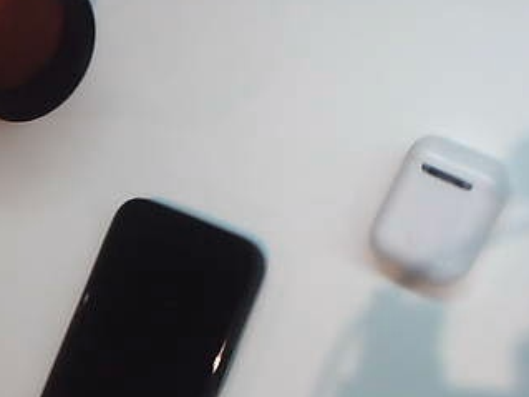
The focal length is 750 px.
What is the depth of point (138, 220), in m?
0.357
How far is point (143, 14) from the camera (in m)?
0.391
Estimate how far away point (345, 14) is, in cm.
35.1
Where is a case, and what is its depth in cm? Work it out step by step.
Location: (436, 210)
Edges: (391, 187), (486, 237)
Size in pixels = √((486 - 391)² + (237 - 187)²) = 107 px
True size ≈ 4.3 cm
Depth = focal length × true size / size in pixels = 750 × 4.3 / 107 = 30.1 cm
